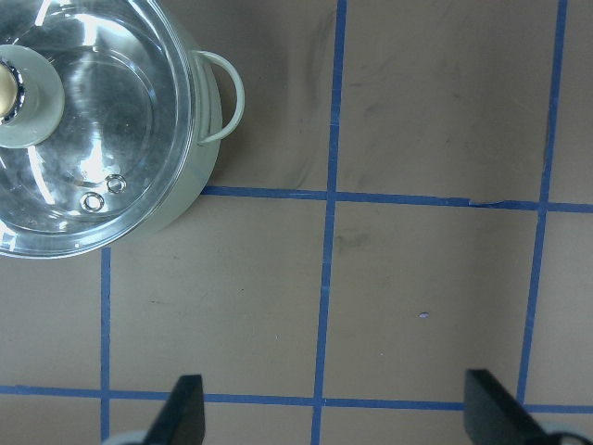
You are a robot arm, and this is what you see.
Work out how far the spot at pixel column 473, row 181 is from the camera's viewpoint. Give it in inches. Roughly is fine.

about 19 inches

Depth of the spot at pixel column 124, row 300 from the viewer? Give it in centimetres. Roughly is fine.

about 48 centimetres

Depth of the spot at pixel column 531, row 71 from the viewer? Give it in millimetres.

about 459 millimetres

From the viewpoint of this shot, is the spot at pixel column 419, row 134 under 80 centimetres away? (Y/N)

Y

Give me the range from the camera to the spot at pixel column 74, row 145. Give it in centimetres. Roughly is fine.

about 35 centimetres

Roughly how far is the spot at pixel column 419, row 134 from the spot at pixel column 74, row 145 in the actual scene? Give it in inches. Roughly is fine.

about 13 inches

